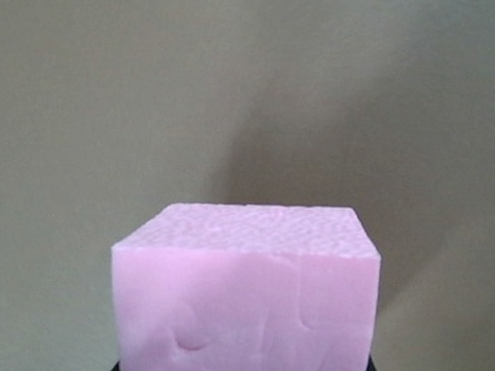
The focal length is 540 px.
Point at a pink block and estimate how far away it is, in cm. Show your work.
Location: (246, 304)
Endpoints: (120, 352), (368, 352)
Size in pixels = 368 - 120 = 248 px
True size ≈ 5.6 cm
Depth = focal length × true size / size in pixels = 540 × 5.6 / 248 = 12.2 cm
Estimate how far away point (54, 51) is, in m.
0.212
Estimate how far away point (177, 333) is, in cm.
12.0
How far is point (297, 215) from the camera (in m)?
0.162
